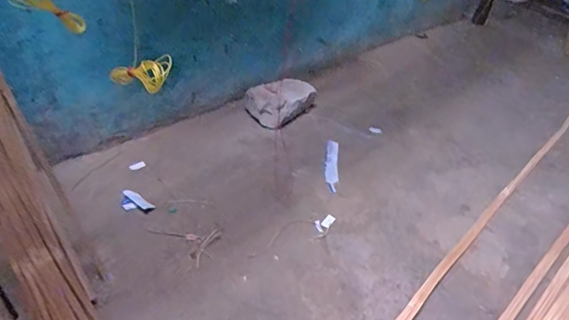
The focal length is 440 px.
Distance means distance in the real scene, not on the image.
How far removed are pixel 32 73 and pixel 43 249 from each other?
338 mm

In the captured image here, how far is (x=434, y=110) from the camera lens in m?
1.429

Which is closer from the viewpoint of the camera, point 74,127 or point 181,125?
point 74,127

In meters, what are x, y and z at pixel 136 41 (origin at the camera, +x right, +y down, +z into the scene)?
(-0.340, -0.272, 1.027)

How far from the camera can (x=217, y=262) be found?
34.77 inches

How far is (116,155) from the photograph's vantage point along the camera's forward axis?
1.101 m

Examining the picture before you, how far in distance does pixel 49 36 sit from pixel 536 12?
2.385 metres

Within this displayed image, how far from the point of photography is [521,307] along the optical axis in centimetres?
83.2

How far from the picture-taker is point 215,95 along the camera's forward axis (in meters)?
1.275

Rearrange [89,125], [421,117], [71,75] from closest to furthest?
[71,75]
[89,125]
[421,117]

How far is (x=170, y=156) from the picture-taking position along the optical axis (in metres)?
1.130

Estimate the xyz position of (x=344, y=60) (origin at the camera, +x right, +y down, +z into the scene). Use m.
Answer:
(0.215, -0.354, 1.577)

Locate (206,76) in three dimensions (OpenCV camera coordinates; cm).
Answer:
(-21.6, -23.1, 123.0)

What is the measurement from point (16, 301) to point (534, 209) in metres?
1.119

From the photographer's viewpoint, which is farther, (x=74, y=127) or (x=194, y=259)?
(x=74, y=127)

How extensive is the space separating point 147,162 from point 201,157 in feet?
0.430

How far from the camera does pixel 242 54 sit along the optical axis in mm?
1257

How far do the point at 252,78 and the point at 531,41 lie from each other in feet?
4.504

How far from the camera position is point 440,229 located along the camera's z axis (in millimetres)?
1016

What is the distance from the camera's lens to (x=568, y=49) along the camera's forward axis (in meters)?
1.879

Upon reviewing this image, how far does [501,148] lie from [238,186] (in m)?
0.780

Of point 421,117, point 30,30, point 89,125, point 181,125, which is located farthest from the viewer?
point 421,117

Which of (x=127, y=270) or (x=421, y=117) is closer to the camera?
(x=127, y=270)
